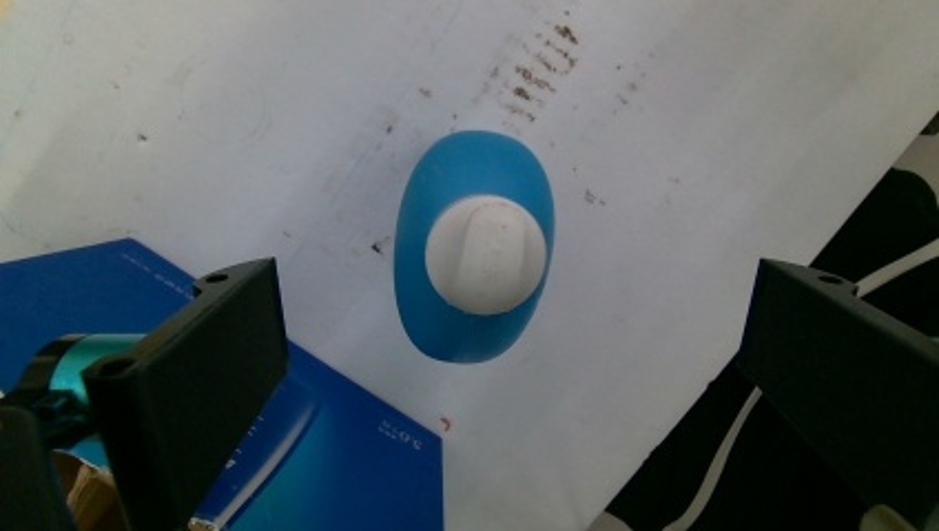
The white cap measures 32 millimetres across.
The camera is separated from the white cap by 122 millimetres.
